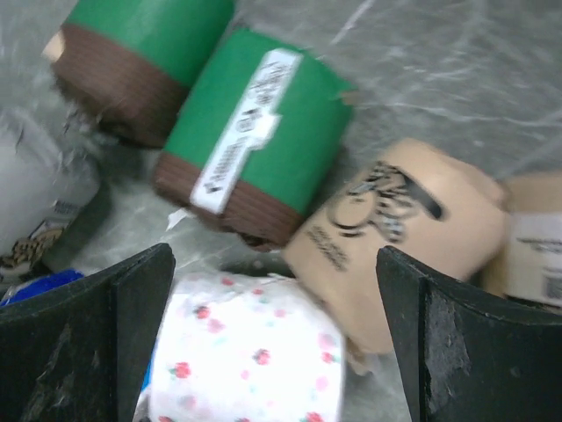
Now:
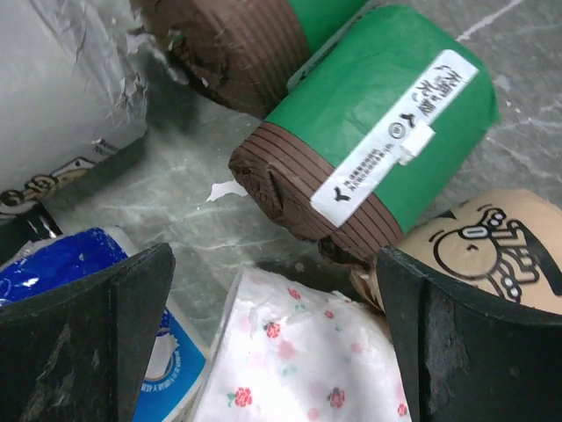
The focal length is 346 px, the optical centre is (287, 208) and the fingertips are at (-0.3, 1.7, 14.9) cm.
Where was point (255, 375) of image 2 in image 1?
[190, 351]
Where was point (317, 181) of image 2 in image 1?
[191, 183]
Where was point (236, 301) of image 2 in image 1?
[174, 297]
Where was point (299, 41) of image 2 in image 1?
[167, 85]
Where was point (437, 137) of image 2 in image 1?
[285, 118]
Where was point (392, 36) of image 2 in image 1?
[230, 56]
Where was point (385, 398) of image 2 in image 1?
[309, 349]
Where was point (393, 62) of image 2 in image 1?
[232, 75]
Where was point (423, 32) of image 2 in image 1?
[251, 45]
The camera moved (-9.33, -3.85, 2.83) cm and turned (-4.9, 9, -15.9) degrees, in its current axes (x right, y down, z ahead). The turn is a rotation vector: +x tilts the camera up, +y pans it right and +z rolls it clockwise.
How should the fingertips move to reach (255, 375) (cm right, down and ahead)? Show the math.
Match in image 1: (190, 351)
Lens distortion: small
Corrected for the turn = (190, 351) rotated by (4.9, -9, 15.9) degrees = (99, 286)
Disparity in x = 99 − 255 = -156 px
Pixels from centre = 99 − 287 = -188 px
Depth = (focal length × move right − pixels from centre × move ahead) ÷ disparity = (346 × (-9.33) − (-188) × 2.83) ÷ (-156) = (-3228.18 − (-532.04)) ÷ (-156) = -2696.14 ÷ (-156) = 17.3 cm
Right of the camera = (x − centre x) × depth ÷ focal length = (255 − 287) × 17.3 ÷ 346 = -1.6 cm
Down from the camera = (y − centre y) × depth ÷ focal length = (375 − 208) × 17.3 ÷ 346 = 8.3 cm
From the fingertips = (right, down, depth) − fingertips = (-1.6, 8.3, 17.3) − (-0.3, 1.7, 14.9) = (-1.3, 6.6, 2.4) cm
Would the fingertips close on that exact spot? no
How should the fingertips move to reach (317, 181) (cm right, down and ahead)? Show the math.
Match in image 1: (191, 183)
Lens distortion: small
Corrected for the turn = (191, 183) rotated by (4.9, -9, 15.9) degrees = (144, 116)
Disparity in x = 144 − 317 = -173 px
Pixels from centre = 144 − 287 = -143 px
Depth = (focal length × move right − pixels from centre × move ahead) ÷ disparity = (346 × (-9.33) − (-143) × 2.83) ÷ (-173) = (-3228.18 − (-404.69)) ÷ (-173) = -2823.49 ÷ (-173) = 16.3 cm
Right of the camera = (x − centre x) × depth ÷ focal length = (317 − 287) × 16.3 ÷ 346 = 1.4 cm
Down from the camera = (y − centre y) × depth ÷ focal length = (181 − 208) × 16.3 ÷ 346 = -1.3 cm
From the fingertips = (right, down, depth) − fingertips = (1.4, -1.3, 16.3) − (-0.3, 1.7, 14.9) = (1.7, -3.0, 1.4) cm
Would the fingertips close on that exact spot? no
